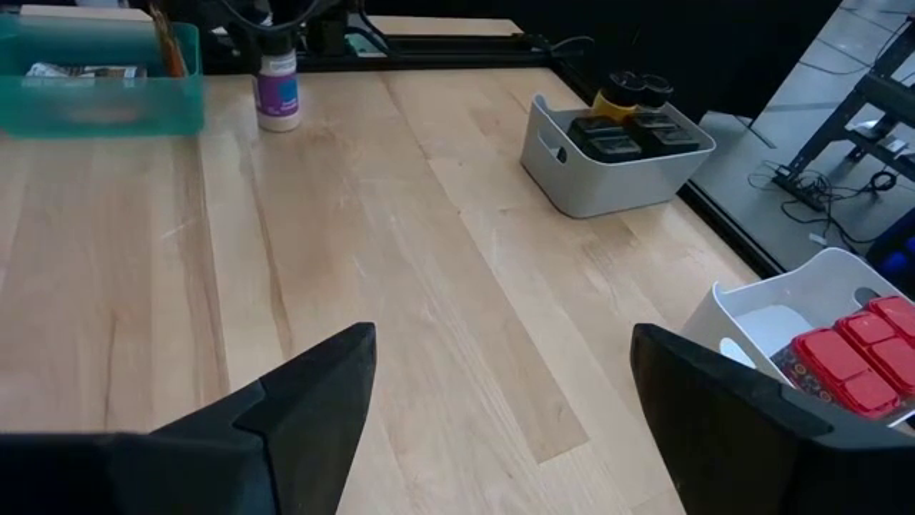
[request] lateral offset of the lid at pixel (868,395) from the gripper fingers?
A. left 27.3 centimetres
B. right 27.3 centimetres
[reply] B
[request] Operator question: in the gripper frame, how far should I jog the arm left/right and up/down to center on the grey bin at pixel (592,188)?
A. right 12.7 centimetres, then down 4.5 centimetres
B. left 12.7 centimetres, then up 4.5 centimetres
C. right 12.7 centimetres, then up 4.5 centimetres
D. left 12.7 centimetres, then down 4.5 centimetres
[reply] A
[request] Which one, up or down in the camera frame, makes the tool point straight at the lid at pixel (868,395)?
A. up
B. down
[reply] B
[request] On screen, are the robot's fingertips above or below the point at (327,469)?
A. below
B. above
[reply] B
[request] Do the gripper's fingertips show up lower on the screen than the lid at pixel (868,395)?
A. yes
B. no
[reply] B
